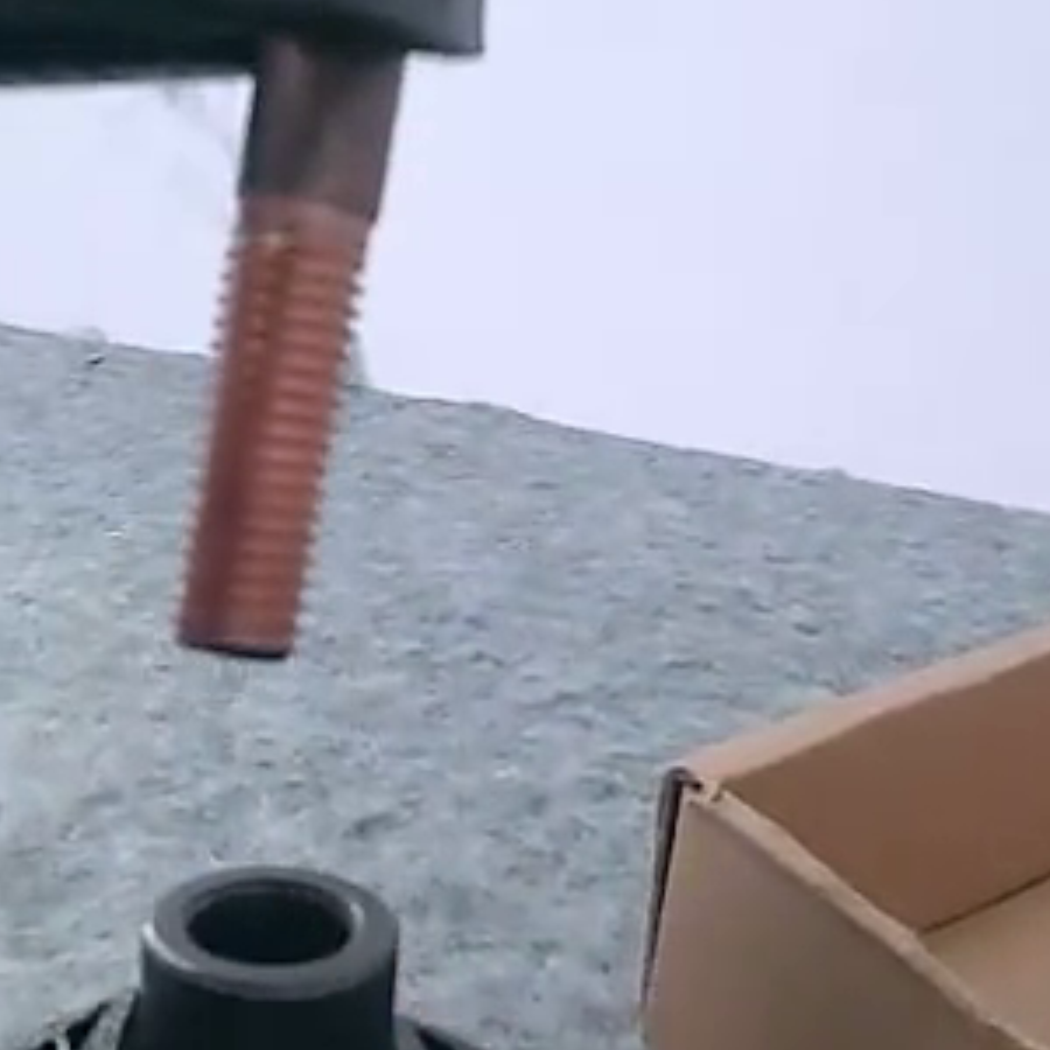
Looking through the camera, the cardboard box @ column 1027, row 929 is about 22.6 centimeters away.
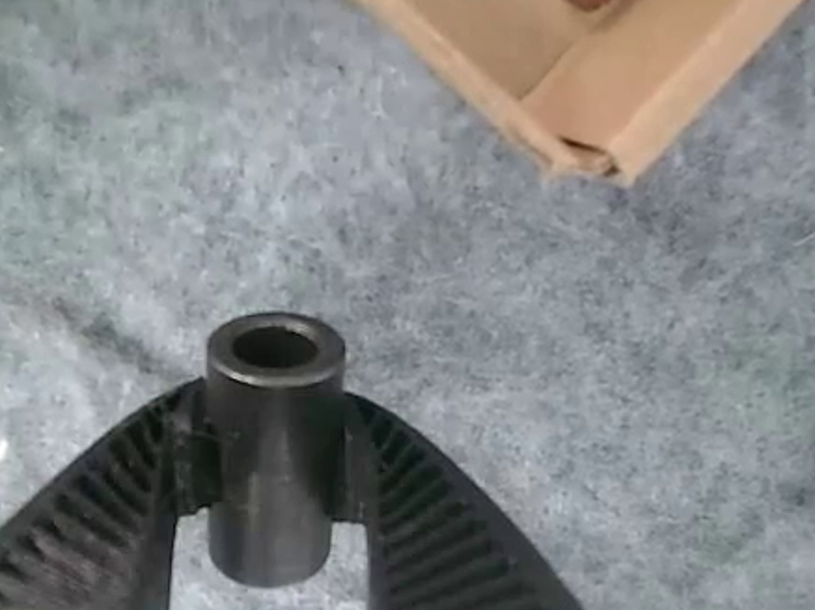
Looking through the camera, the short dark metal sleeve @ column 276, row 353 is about 12.3 centimeters away.
